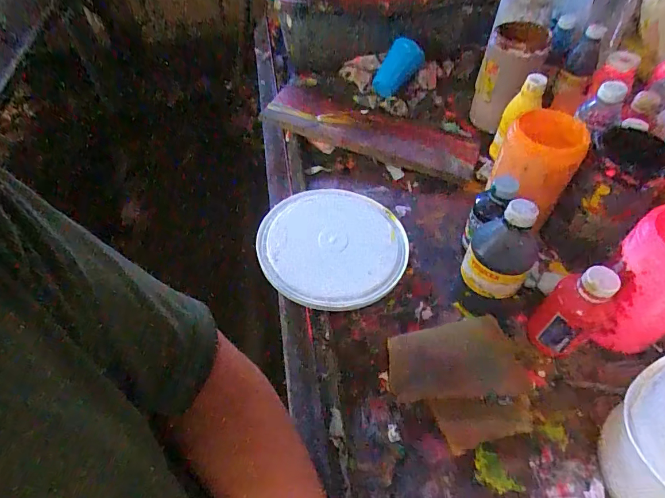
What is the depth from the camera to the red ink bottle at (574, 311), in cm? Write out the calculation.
Edge pixels: (614, 270), (537, 348)
Physical span across the line of sight: about 12.0 cm
Apparent span = sqrt((614 - 537)^2 + (348 - 270)^2) = 110 px
Focal length: about 420 px
Depth = focal length * physical span / apparent span = 420 * 12.0 / 110 = 45.8 cm
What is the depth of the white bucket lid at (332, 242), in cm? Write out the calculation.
Edge pixels: (255, 247), (409, 247)
Physical span across the line of sight: about 20.6 cm
Apparent span = 409 - 255 = 154 px
Depth = focal length * physical span / apparent span = 420 * 20.6 / 154 = 56.2 cm
